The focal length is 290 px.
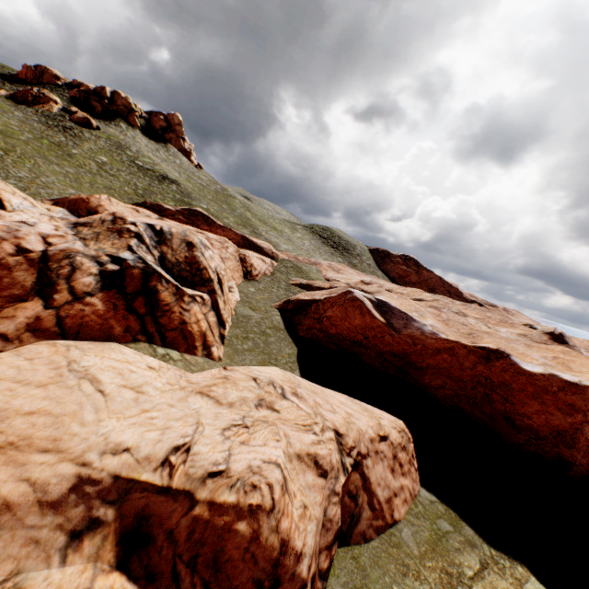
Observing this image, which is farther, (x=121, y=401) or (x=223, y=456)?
(x=121, y=401)

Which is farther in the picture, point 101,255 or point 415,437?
point 415,437

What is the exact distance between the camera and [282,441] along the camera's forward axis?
33.3 ft

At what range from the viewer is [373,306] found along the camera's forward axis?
76.1ft

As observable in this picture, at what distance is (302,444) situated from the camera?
10750mm

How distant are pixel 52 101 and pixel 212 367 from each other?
56.3 meters

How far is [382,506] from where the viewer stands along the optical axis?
13.1 meters

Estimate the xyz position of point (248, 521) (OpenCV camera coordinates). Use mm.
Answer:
(-1191, 5813, 7547)

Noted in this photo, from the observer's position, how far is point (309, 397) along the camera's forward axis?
14289 millimetres

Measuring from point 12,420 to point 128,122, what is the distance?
63.4 m

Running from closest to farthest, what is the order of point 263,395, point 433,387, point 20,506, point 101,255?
point 20,506, point 263,395, point 101,255, point 433,387

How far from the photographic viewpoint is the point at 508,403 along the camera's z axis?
2108cm

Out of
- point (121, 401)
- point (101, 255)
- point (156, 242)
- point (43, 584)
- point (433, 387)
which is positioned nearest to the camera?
point (43, 584)

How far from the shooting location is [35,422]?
848cm

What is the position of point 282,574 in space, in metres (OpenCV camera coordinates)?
(-0.33, 7.40, 7.78)

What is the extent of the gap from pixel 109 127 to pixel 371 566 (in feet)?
219

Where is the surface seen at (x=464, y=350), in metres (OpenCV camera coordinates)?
(12.10, 3.97, 20.98)

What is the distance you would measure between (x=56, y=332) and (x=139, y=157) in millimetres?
46467

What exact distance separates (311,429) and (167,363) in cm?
701

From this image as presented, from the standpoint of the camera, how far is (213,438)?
31.0 feet

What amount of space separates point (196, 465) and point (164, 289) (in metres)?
9.61

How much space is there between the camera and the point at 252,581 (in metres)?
7.42
